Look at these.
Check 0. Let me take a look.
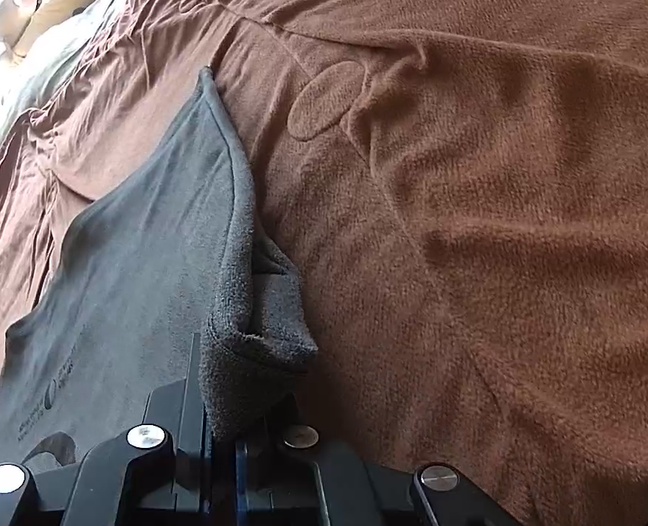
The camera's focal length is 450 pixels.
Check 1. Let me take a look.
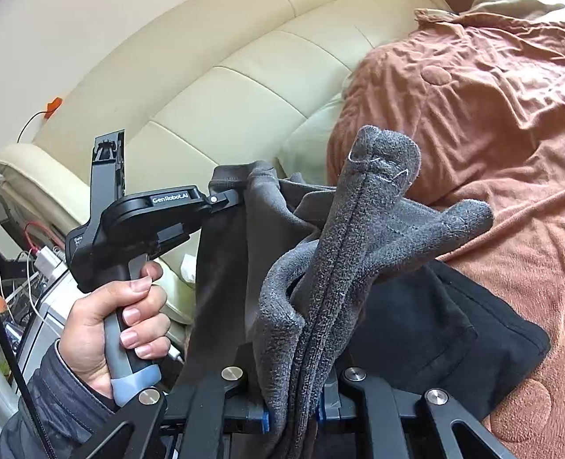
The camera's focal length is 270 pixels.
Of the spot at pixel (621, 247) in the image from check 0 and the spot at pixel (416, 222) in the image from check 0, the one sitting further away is the spot at pixel (416, 222) in the image from check 0.
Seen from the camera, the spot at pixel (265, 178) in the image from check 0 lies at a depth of 0.226 m.
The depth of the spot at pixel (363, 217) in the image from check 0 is 0.172 m.
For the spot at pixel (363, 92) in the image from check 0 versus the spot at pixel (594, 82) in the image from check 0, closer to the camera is the spot at pixel (594, 82) in the image from check 0.
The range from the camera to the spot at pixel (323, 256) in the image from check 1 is 0.074 m.
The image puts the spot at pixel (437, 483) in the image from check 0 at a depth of 0.072 m.
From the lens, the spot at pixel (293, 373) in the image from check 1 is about 0.072 m away.
